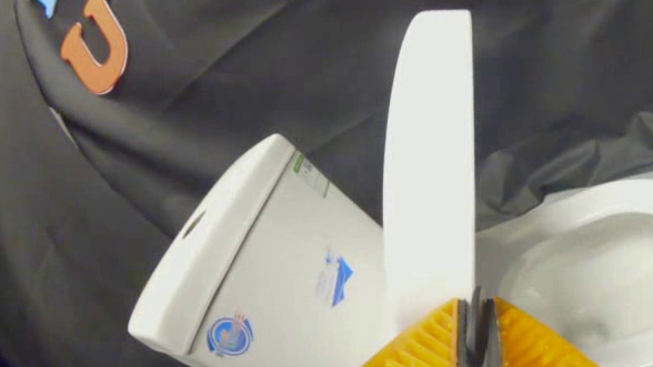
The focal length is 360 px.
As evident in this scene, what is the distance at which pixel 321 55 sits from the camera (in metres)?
0.89

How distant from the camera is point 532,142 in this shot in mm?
976

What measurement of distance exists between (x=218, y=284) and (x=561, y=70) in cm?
100.0

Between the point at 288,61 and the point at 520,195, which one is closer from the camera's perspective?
the point at 288,61

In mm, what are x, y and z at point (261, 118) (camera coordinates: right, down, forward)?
(-200, -208, 1025)

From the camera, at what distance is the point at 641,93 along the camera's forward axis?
70.4 centimetres

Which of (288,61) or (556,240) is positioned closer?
(556,240)

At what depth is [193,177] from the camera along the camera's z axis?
1.17 metres

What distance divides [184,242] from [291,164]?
8.05 inches

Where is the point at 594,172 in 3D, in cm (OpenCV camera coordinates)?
(85.3, -3.2, 91.9)

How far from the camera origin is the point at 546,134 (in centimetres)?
94.2

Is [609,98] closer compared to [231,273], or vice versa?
[231,273]

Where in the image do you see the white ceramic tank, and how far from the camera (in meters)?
(259, 277), 0.375 meters

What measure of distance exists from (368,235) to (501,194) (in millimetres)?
783

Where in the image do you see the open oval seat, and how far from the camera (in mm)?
(642, 277), 351 mm

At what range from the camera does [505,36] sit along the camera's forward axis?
77.6 centimetres

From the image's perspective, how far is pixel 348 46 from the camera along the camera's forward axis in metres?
0.86

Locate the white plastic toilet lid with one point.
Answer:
[429,166]

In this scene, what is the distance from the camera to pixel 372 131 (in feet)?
3.36

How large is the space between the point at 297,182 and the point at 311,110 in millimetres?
538
